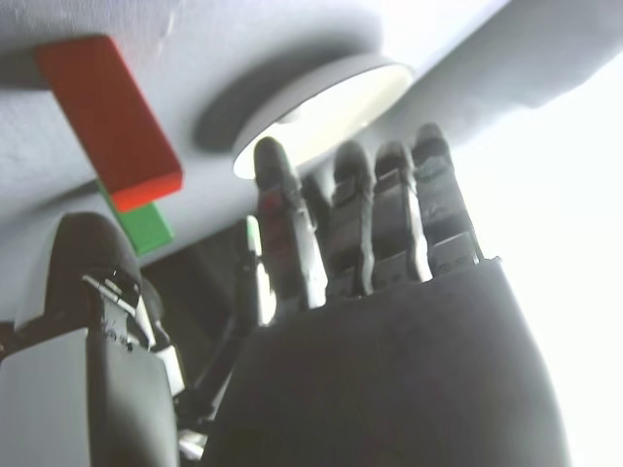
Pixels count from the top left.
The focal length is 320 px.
Question: Is the spot at 458,110 less than 24 centimetres out from the lens? (yes/no)
Answer: no

Question: How far is the spot at 49,34 from me, looking through this camera? Give it in cm.
Answer: ~11.1 centimetres

Question: From where the camera is, is the spot at 69,99 the more distant one compared to the spot at 187,70? (yes/no)
Answer: no

